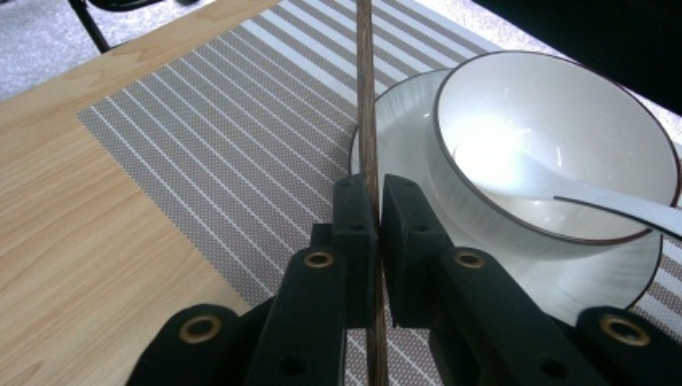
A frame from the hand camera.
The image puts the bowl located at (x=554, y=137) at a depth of 19.4cm.
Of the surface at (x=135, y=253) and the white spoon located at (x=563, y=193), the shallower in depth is the white spoon located at (x=563, y=193).
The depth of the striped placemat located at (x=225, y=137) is 24.3cm.
